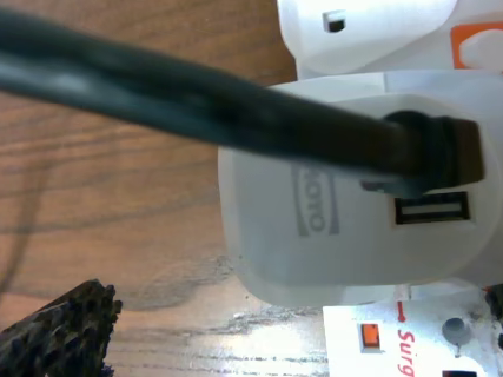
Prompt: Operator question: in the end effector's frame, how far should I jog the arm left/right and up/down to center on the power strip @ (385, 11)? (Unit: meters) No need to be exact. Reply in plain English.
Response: To center the power strip @ (385, 11) on the tool axis, the gripper moves 0.03 m to the right and 0.07 m up.

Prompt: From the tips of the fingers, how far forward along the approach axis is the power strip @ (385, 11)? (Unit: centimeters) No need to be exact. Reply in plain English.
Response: In the pointing direction, the distance still to close between the jaws and the power strip @ (385, 11) is 4 cm.

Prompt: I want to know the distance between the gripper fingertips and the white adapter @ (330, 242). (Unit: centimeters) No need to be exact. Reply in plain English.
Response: The separation between the fingertips and the white adapter @ (330, 242) measures 3 cm.

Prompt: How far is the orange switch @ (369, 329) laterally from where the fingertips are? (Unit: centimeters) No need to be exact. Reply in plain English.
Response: The arm's lateral step to align the jaws with the orange switch @ (369, 329) is 2 cm to the right.

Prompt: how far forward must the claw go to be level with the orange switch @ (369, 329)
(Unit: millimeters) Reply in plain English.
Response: The approach depth from the fingertips to the orange switch @ (369, 329) is about 7 mm.

